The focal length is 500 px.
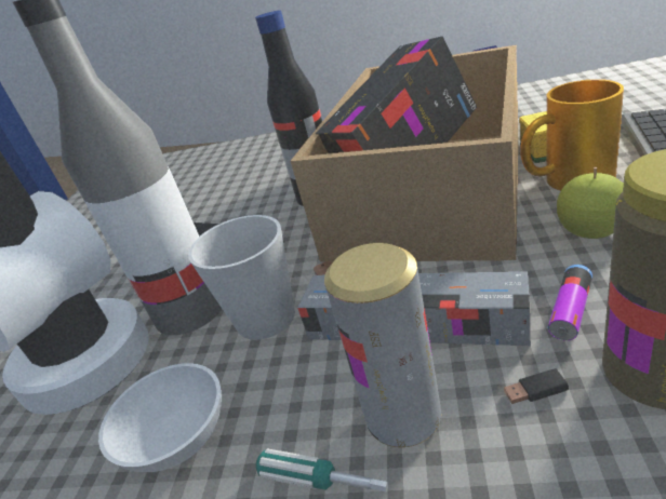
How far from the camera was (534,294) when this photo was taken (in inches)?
16.70

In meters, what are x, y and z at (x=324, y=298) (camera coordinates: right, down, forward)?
(-0.007, 0.042, 0.421)

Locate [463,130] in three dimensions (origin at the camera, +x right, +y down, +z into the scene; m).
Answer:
(0.185, -0.170, 0.708)

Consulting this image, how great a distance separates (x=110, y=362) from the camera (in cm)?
43.6

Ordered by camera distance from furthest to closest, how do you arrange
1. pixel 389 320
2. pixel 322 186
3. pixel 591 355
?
pixel 322 186 → pixel 591 355 → pixel 389 320

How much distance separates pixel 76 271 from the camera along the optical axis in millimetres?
417

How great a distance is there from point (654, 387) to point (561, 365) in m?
0.065

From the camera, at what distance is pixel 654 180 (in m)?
0.253

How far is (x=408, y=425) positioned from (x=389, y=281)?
108 mm

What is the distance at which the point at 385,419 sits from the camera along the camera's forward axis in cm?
31.5

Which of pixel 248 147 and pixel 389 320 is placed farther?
pixel 248 147

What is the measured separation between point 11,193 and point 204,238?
0.496 ft

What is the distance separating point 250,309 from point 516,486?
0.242 m

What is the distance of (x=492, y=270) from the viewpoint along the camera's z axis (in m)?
0.463

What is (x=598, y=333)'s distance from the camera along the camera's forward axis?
1.227 feet

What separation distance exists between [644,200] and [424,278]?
0.189 m

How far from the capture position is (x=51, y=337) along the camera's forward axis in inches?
16.62

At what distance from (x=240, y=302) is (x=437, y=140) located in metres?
0.273

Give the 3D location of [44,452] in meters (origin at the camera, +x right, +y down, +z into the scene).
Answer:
(-0.232, 0.163, 0.402)

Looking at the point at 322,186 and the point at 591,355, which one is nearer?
the point at 591,355

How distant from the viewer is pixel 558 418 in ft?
1.062

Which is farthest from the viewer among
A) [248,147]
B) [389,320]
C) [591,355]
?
[248,147]
